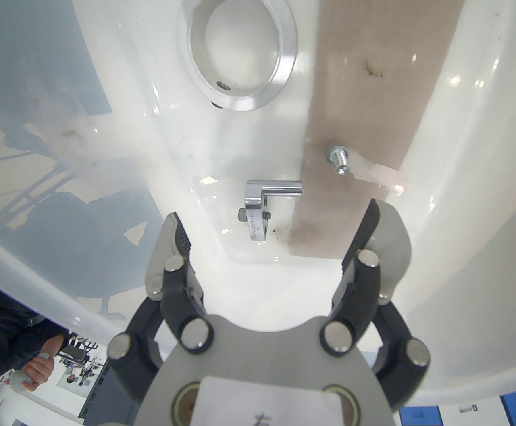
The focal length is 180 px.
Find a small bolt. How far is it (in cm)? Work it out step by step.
Location: (337, 154)
Edges: (327, 161), (348, 159)
Size in the image = sqrt((348 - 327)^2 + (161 - 159)^2) = 21 px
Real size: about 1.2 cm
Distance from the camera = focal length * real size / size in the image = 180 * 1.2 / 21 = 10.3 cm
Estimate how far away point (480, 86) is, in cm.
8.9
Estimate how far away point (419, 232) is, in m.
0.155
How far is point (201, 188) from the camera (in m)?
0.140
